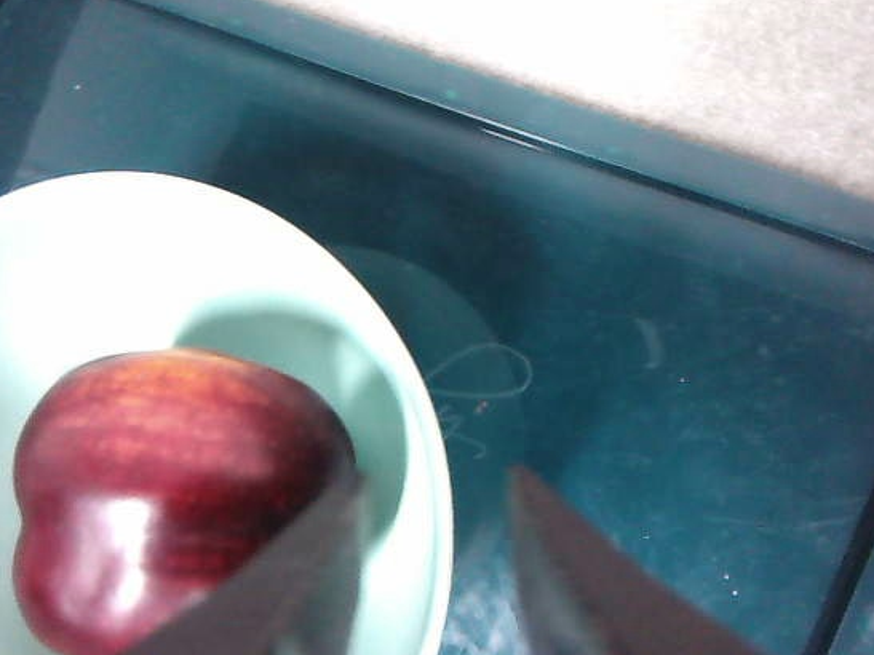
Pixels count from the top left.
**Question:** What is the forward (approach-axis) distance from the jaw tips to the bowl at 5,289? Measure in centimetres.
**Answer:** about 2.7 centimetres

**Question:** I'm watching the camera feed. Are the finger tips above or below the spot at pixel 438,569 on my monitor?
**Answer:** above

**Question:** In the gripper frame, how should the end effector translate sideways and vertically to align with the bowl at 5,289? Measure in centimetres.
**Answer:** left: 8.3 centimetres, up: 2.8 centimetres

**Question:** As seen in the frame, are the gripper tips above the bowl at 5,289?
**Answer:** no

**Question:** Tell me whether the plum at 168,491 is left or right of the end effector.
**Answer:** left

